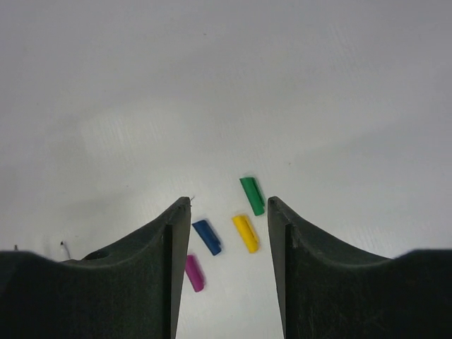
Operator: Scanning the camera image from right to left, does the purple cap at pixel (192, 266) show up earlier than the gripper?
a: yes
b: no
Robot: b
Operator: Which is safer from a crop that removes the top part of the photo, the green cap at pixel (250, 185) or the purple cap at pixel (192, 266)?
a: the green cap
b: the purple cap
Robot: b
